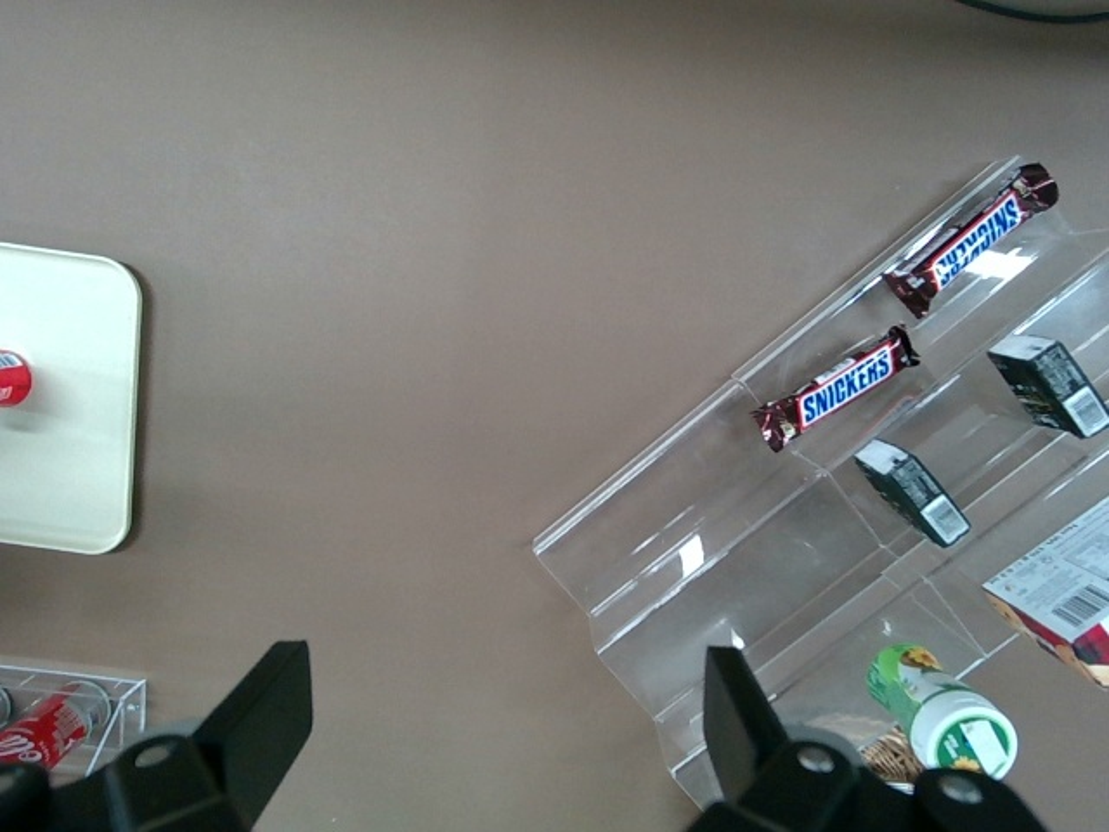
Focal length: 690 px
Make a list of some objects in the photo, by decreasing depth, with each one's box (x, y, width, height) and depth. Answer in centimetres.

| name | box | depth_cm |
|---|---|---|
| clear plastic display rack | [534, 158, 575, 648] | 60.1 |
| chocolate bar | [752, 326, 166, 126] | 53.4 |
| small black box | [854, 440, 116, 108] | 46.4 |

